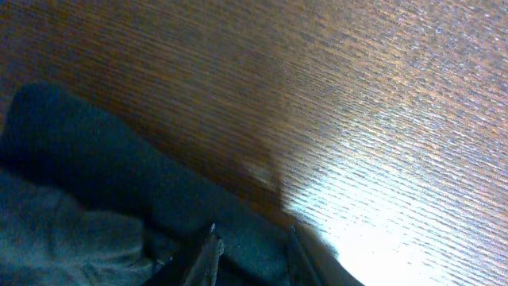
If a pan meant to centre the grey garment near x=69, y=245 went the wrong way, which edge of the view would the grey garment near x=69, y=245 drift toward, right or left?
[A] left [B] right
[A]
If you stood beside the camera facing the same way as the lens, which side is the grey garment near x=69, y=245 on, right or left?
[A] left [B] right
[A]
